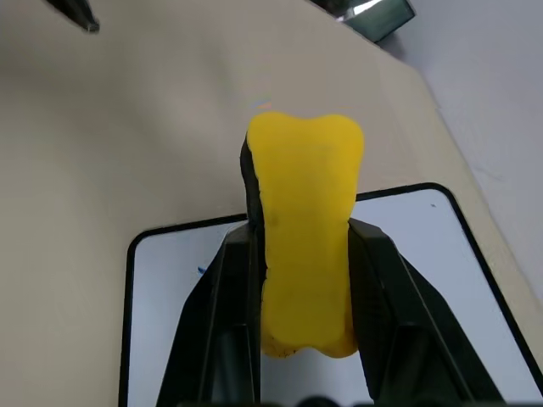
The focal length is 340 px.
(1) So how far away from us is pixel (330, 317) in this picture? In cm, please. Number only.
Solution: 8.3
(2) So how far away from us is pixel (248, 276) in this picture? In cm, please. Number only.
Solution: 7.2
(3) So how far away from us is pixel (344, 234) in this picture? In cm, please. Number only.
Solution: 8.8
(4) So how far away from us is pixel (409, 275) in this picture? In cm, please. Number only.
Solution: 7.1
(5) So how far away from us is pixel (308, 222) in this picture? In cm, please. Number only.
Solution: 8.8
